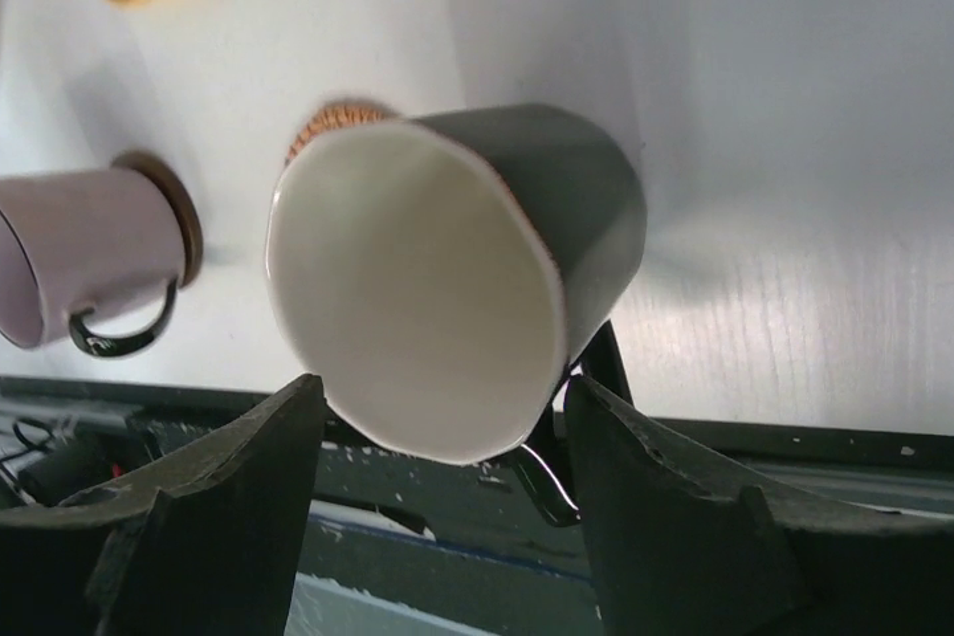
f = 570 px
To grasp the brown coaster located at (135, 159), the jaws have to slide left.
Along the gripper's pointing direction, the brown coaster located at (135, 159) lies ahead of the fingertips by 21.0 centimetres.
